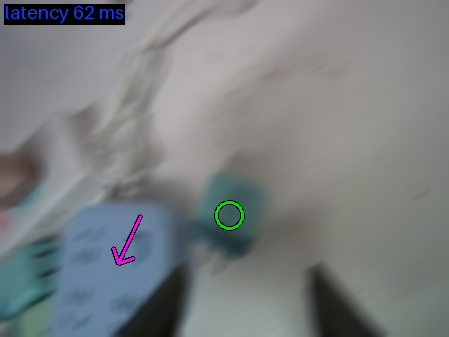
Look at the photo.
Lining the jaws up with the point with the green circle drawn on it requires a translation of one centimetre left and zero centimetres up.
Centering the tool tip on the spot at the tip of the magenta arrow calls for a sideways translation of nine centimetres left.
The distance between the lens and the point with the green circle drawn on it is twelve centimetres.
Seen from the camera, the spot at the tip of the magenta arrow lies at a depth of thirteen centimetres.
